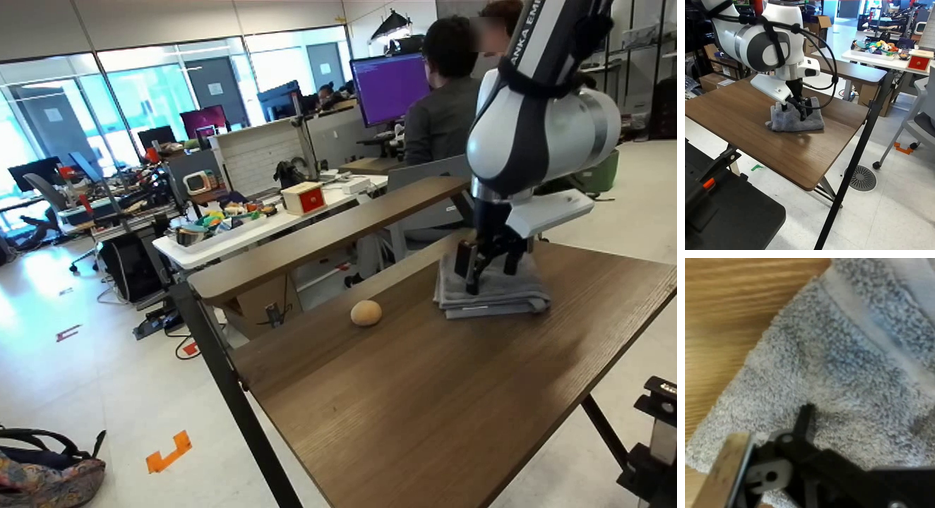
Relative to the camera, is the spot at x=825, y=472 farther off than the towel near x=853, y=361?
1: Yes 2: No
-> 2
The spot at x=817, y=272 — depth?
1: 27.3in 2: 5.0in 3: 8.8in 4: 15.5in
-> 2
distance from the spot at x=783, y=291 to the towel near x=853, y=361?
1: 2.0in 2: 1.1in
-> 1
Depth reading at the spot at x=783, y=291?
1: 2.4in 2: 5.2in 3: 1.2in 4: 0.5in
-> 2
